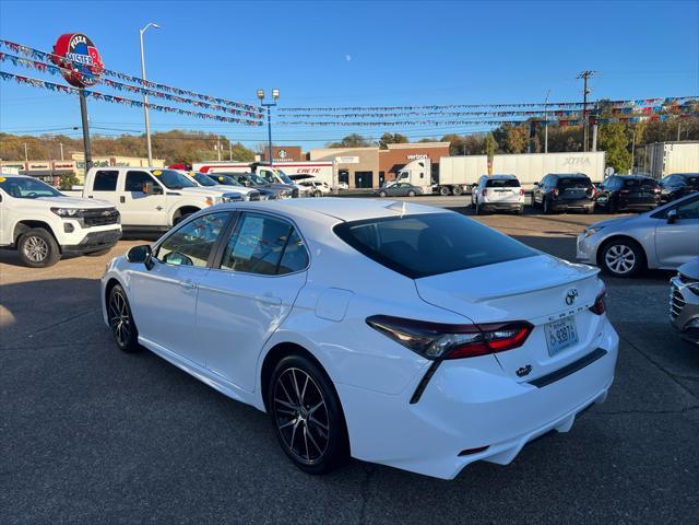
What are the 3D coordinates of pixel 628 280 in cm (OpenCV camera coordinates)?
(449, 29, 826)

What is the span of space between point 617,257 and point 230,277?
716 cm

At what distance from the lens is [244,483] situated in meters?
2.98

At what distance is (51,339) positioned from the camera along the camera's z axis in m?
5.73

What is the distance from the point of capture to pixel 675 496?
2.77 metres

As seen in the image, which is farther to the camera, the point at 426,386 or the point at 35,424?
the point at 35,424

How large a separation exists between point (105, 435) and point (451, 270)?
2.64m

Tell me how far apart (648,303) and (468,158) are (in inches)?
1513

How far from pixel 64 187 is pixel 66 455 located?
69160mm

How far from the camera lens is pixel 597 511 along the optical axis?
2658mm

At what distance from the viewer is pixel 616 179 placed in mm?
20609

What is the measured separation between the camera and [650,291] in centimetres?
742

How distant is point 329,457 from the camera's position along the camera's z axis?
2889mm

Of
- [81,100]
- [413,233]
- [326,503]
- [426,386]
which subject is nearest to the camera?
[426,386]

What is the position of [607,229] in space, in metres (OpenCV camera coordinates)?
(4.25, -0.55, 8.45)

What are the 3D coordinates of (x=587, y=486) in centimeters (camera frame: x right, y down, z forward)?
(134, 126, 289)

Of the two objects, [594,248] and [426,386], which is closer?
[426,386]

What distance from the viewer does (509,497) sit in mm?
2801

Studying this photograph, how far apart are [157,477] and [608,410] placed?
10.3 feet

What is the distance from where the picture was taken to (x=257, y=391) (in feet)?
10.9

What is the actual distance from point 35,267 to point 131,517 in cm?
955

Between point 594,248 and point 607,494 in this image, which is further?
point 594,248

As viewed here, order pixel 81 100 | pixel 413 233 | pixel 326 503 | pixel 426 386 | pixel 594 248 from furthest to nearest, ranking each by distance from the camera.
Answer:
pixel 81 100 > pixel 594 248 > pixel 413 233 > pixel 326 503 > pixel 426 386
